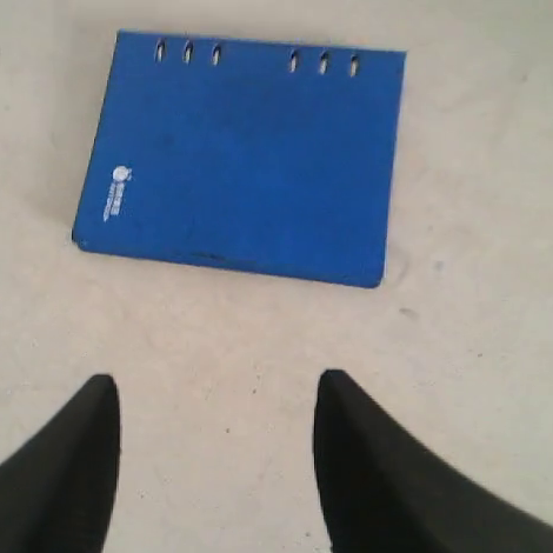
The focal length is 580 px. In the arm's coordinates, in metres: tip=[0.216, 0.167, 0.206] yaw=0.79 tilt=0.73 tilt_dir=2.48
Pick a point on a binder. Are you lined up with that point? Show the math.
Binder: pixel (242, 159)
Going straight down, the gripper lands at: (252, 458)
Error right in the picture ≈ -0.004 m
Error up in the picture ≈ 0.175 m
Picture right, in the arm's axes = (cos(yaw), sin(yaw)) = (cos(0.79), sin(0.79)) = (0.704, 0.710)
Picture up, in the arm's axes = (-sin(yaw), cos(yaw)) = (-0.710, 0.704)
Move = error right × picture right + error up × picture up = -0.004 × (0.704, 0.710) + 0.175 × (-0.710, 0.704) = (-0.127, 0.120) m
New position = tip + move = (0.216, 0.167) + (-0.127, 0.120) = (0.089, 0.287) m
Distance to move = √((-0.127)² + 0.120²) = 0.175 m
Lined up (within 0.02 m)? 0.175 ≥ 0.02, so no
